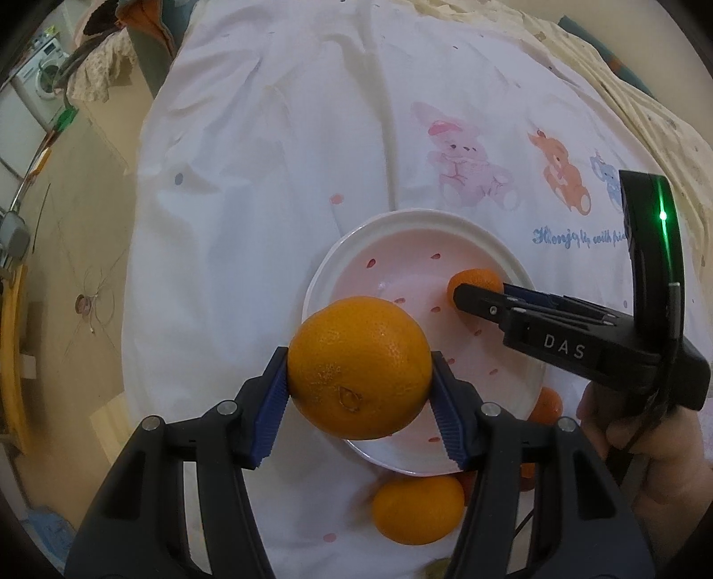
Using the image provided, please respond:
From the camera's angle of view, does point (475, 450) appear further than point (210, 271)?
No

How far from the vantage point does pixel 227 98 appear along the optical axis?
21.7 cm

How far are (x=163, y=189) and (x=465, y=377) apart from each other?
0.294 m

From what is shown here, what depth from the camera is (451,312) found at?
21.4 centimetres

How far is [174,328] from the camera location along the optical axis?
0.503ft

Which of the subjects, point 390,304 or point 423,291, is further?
point 423,291

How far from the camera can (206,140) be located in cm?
19.2

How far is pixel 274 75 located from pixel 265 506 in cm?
42.7

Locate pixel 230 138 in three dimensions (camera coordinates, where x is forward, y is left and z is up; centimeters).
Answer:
(20.3, 11.6, 13.4)

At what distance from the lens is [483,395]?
0.636ft

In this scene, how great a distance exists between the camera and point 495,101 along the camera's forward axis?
11.83 inches

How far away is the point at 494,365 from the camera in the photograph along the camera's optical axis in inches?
7.99

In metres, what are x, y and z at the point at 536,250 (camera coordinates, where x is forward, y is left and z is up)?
(0.233, -0.180, 0.036)

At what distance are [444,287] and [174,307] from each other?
0.678ft

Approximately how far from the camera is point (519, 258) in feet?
0.747

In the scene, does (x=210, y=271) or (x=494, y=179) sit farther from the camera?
(x=494, y=179)

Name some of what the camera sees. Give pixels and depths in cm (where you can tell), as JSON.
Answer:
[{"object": "floor", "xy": [80, 267]}, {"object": "white cartoon-print cloth", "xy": [473, 169], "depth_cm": 25.4}, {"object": "mandarin", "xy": [475, 281], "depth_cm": 18.5}, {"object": "pink bowl", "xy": [401, 218], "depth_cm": 20.8}]

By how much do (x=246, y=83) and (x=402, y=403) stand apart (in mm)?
344
